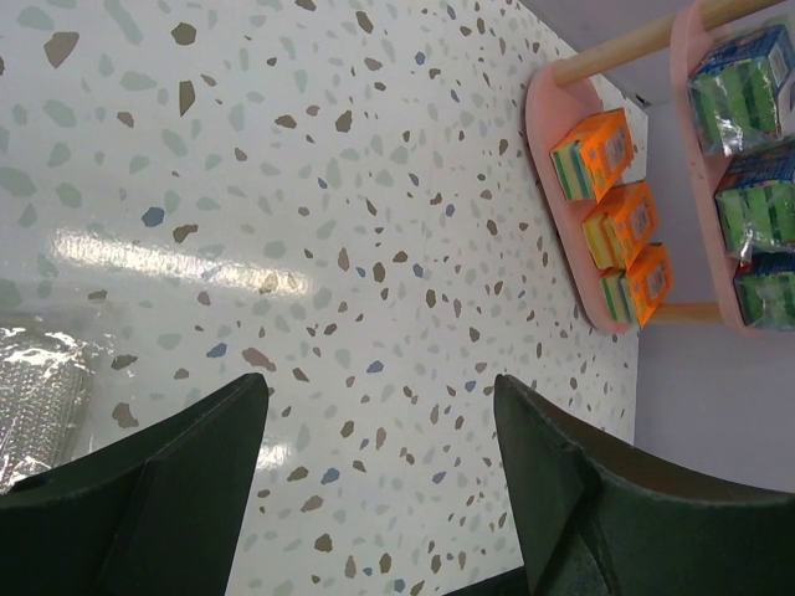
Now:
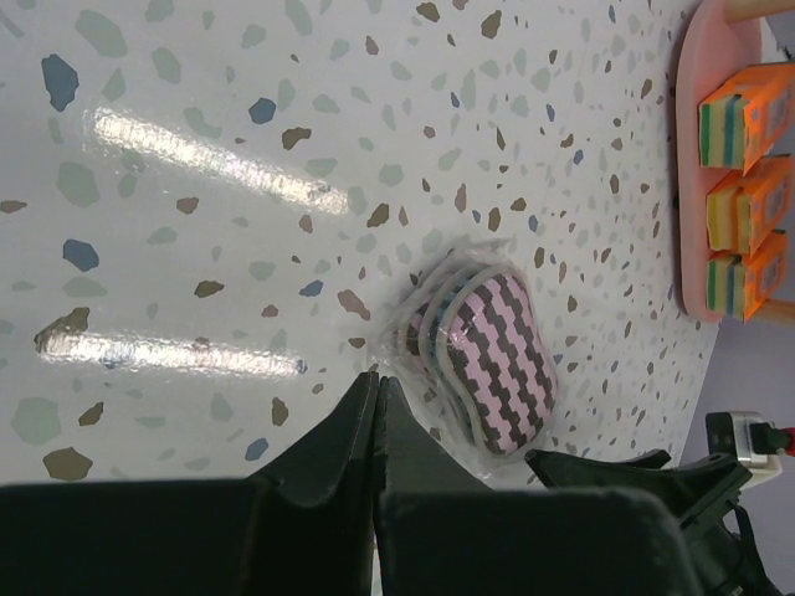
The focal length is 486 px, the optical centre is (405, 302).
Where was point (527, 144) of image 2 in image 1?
[397, 207]
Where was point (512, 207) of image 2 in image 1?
[394, 260]
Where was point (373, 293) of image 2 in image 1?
[274, 348]
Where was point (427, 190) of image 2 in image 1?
[310, 257]
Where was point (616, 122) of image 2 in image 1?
[480, 177]
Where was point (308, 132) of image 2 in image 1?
[195, 227]
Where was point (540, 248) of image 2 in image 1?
[430, 290]
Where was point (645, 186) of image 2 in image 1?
[523, 225]
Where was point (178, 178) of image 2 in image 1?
[87, 277]
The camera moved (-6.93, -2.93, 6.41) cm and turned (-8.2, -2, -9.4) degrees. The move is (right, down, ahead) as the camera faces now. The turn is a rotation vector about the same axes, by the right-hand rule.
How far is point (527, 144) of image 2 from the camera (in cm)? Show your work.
Match in image 1: (397, 207)
Lens distortion: small
With the camera's turn undone = (397, 207) rotated by (8.2, 2, 9.4) degrees = (436, 134)
Disparity in x = 436 - 527 = -91 px
Pixels from centre = 436 - 405 = 31 px
Depth = (focal length × move right - pixels from centre × move ahead) / disparity = (486 × (-6.93) - 31 × 6.41) / (-91) = (-3367.98 - 198.71) / (-91) = -3566.69 / (-91) = 39.2 cm
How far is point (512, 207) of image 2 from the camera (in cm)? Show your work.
Match in image 1: (394, 260)
Lens distortion: small
With the camera's turn undone = (394, 260) rotated by (8.2, 2, 9.4) degrees = (424, 189)
Disparity in x = 424 - 512 = -88 px
Pixels from centre = 424 - 405 = 19 px
Depth = (focal length × move right - pixels from centre × move ahead) / disparity = (486 × (-6.93) - 19 × 6.41) / (-88) = (-3367.98 - 121.79) / (-88) = -3489.77 / (-88) = 39.7 cm
